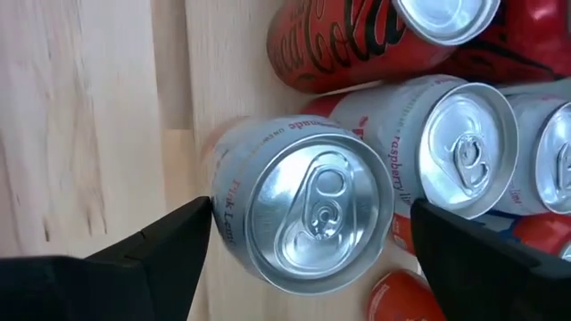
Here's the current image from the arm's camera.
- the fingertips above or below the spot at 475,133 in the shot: below
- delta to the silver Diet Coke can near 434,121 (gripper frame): right by 4 cm; up by 3 cm; forward by 1 cm
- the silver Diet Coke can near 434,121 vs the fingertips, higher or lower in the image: higher
